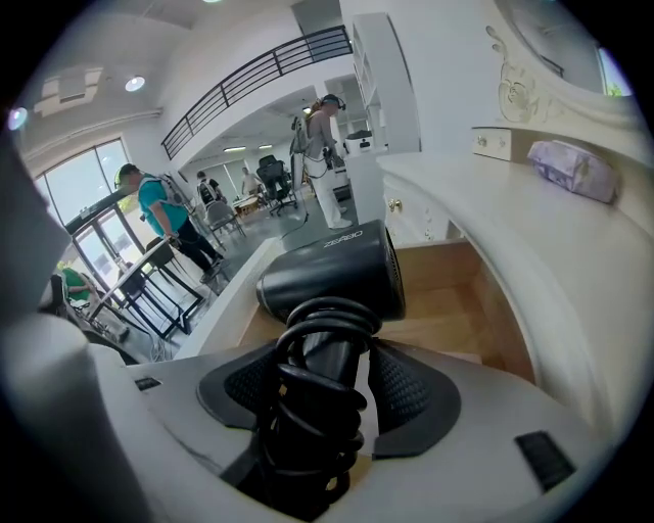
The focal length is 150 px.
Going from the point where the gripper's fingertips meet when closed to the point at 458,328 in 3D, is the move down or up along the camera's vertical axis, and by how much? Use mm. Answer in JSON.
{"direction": "down", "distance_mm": 21}

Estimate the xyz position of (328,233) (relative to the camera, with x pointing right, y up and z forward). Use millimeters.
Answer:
(10, 343, 1821)

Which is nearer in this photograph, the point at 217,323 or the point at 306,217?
the point at 217,323

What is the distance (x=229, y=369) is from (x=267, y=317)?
108 millimetres

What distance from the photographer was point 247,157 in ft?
12.886

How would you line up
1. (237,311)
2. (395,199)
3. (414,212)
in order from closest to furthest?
(237,311) < (414,212) < (395,199)

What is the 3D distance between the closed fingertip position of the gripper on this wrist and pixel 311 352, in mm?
20

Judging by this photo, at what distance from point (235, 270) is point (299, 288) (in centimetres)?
211.4

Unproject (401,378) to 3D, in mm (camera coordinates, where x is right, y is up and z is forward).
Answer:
(37, -60, 63)

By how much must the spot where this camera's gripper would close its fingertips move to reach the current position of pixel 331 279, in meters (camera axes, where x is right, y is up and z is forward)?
(0.009, 0.042, -0.009)

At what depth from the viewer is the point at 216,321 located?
108 mm

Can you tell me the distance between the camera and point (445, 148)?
2.001 feet

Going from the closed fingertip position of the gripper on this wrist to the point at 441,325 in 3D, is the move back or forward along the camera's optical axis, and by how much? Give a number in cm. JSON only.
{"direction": "forward", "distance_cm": 3.9}

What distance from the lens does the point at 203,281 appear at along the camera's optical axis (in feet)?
5.396

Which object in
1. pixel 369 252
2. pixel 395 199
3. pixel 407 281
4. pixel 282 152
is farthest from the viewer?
pixel 282 152

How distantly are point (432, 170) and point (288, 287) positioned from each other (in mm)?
268

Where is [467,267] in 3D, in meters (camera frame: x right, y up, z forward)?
(0.164, -0.006, 0.144)

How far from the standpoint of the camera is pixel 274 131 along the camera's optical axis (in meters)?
3.451

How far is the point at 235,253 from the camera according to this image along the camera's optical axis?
2287mm

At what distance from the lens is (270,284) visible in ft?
0.384

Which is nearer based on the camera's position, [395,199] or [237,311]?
[237,311]

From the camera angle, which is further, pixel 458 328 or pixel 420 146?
pixel 420 146

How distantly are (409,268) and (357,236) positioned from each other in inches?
3.77

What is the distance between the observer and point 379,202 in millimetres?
1226

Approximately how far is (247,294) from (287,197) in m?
3.413

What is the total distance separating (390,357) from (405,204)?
29.7 cm

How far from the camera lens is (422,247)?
0.473 feet
